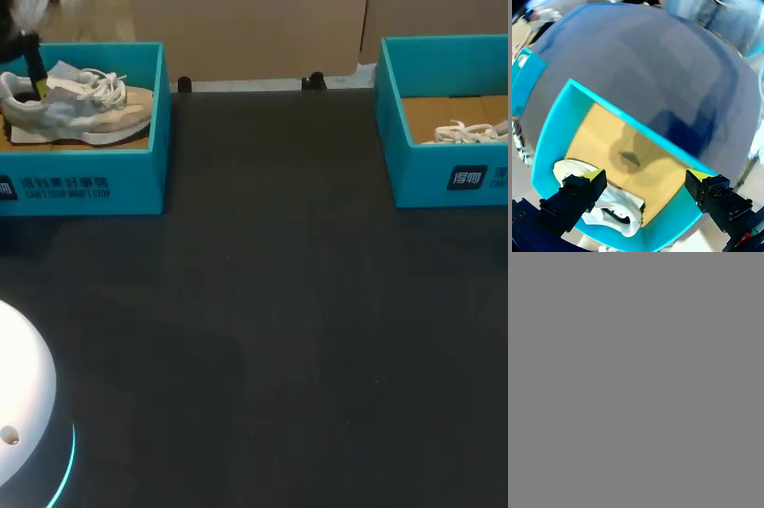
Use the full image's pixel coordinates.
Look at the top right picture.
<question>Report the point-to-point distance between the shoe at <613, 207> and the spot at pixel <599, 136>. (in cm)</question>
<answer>19.1 cm</answer>
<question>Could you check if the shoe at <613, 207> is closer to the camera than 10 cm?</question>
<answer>No</answer>
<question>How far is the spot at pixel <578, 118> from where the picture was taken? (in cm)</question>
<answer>27.7 cm</answer>
